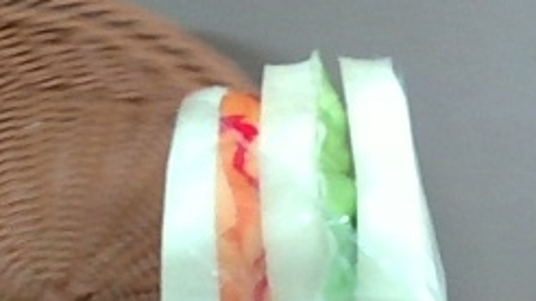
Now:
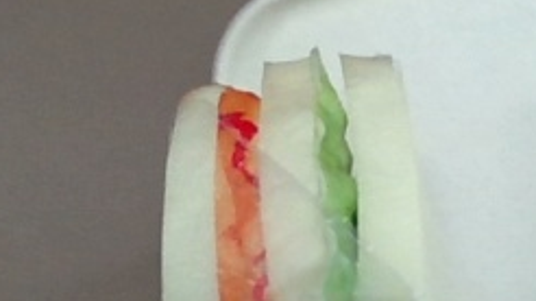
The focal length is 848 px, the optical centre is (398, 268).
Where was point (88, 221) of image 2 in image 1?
out of view
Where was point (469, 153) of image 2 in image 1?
out of view
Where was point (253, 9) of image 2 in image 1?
out of view
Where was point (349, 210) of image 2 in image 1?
moved
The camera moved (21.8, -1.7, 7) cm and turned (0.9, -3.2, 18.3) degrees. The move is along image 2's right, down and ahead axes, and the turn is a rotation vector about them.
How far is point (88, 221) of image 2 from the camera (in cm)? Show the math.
Match in image 1: out of view, so can't triangulate
Depth: about 31.0 cm
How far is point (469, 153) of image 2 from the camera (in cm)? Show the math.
Match in image 1: out of view, so can't triangulate
Depth: about 29.0 cm
